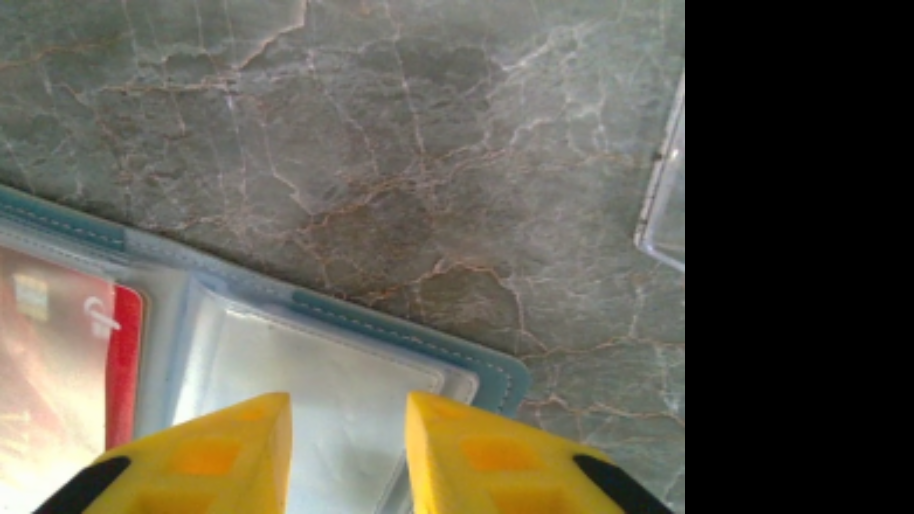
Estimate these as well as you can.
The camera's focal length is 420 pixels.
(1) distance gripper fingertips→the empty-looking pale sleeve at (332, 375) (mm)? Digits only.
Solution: 13
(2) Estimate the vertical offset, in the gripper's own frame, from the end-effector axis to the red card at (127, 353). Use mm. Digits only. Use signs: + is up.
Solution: 4
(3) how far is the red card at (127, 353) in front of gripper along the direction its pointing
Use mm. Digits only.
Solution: 14
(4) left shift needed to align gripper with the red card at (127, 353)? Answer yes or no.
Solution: Yes.
